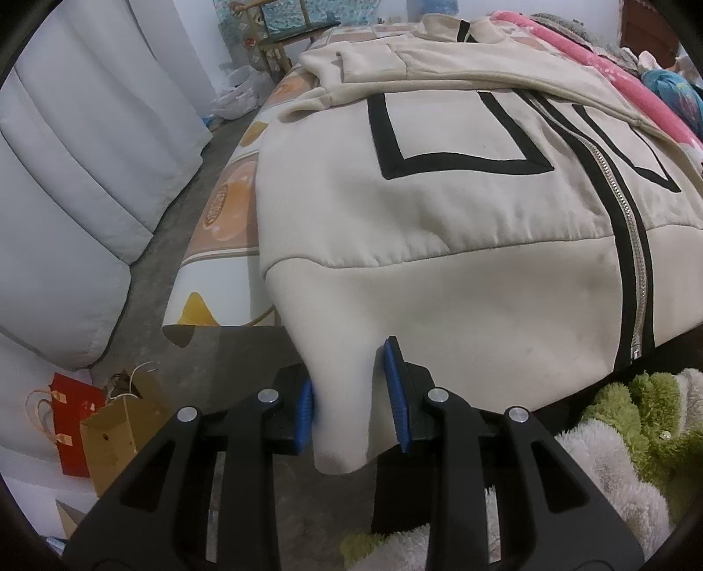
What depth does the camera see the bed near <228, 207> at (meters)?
0.171 meters

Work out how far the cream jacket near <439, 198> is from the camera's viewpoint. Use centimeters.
13.0 centimeters

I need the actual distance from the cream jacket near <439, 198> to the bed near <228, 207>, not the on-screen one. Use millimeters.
138 millimeters

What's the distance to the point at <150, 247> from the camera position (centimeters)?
91.9 centimeters

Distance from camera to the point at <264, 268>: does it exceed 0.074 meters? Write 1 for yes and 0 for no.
1

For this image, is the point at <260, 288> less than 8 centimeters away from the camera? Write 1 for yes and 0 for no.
0

